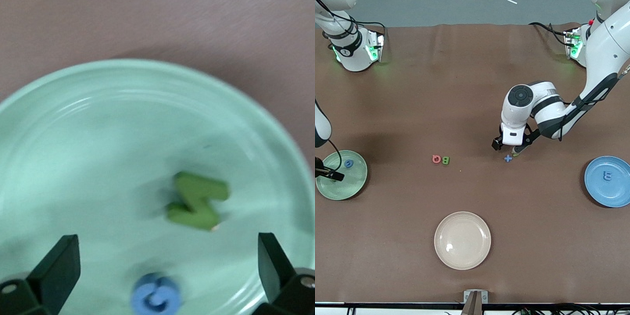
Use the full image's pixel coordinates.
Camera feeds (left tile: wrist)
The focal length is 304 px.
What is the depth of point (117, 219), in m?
0.181
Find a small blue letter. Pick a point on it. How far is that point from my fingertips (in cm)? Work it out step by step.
Where the fingertips would meet: at (168, 238), depth ≈ 16.4 cm
Small blue letter: at (156, 294), depth ≈ 18.8 cm
Ahead = object depth − fingertip depth = 18.8 − 16.4 = 2.4 cm
Right of the fingertips ≈ -0.9 cm
Down from the fingertips ≈ 4.4 cm
Straight-line distance = √(ahead² + right² + down²) = √(2.4² + (-0.9)² + 4.4²) = 5.1 cm
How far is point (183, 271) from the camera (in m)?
0.189
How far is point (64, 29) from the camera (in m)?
0.157
